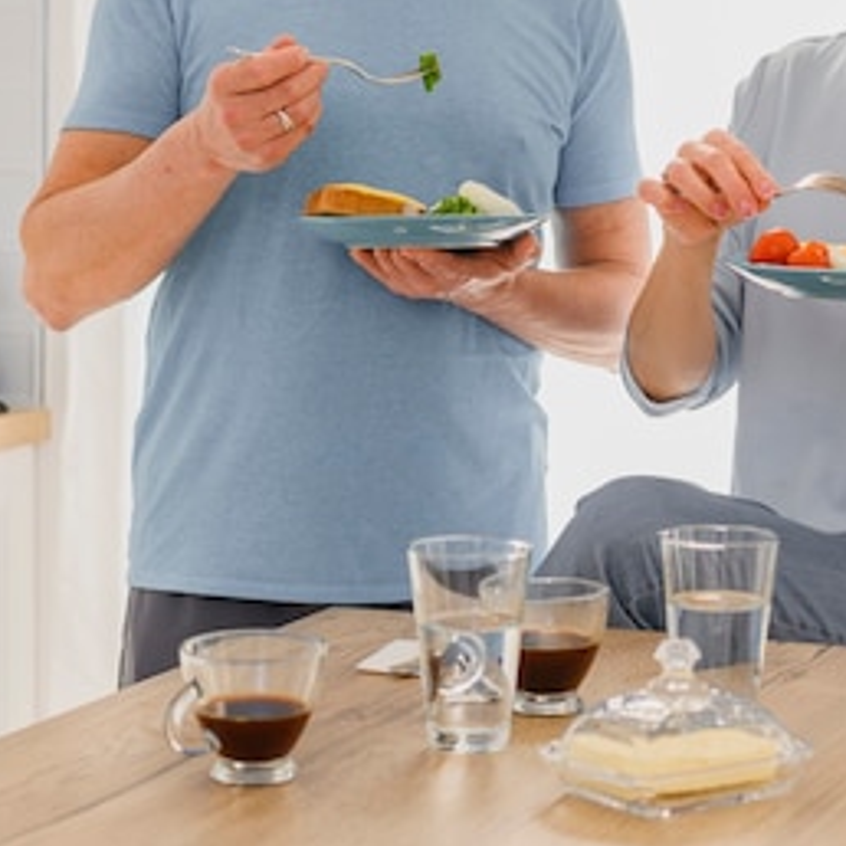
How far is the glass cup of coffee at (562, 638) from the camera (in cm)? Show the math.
Endpoints: (569, 577), (556, 717)
Actual span ≈ 9.8 cm
Apparent span = √((569 − 556)² + (717 − 577)²) = 141 px
Focal length ≈ 2520 px
Depth = focal length × actual span / apparent span = 2520 × 9.8 / 141 = 175.1 cm
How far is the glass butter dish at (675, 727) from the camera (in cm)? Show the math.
Endpoints: (655, 647), (794, 774)
Actual span ≈ 11.8 cm
Apparent span = √((794 − 655)² + (774 − 647)²) = 188 px
Depth = focal length × actual span / apparent span = 2520 × 11.8 / 188 = 158.2 cm
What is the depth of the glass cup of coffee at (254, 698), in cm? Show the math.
Endpoints: (166, 706), (314, 705)
Actual span ≈ 9.3 cm
Apparent span = √((314 − 166)² + (706 − 705)²) = 148 px
Depth = focal length × actual span / apparent span = 2520 × 9.3 / 148 = 158.4 cm
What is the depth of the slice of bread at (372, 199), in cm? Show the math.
Endpoints: (303, 206), (425, 205)
Actual span ≈ 11.2 cm
Apparent span = √((425 − 303)² + (206 − 205)²) = 122 px
Depth = focal length × actual span / apparent span = 2520 × 11.2 / 122 = 231.3 cm
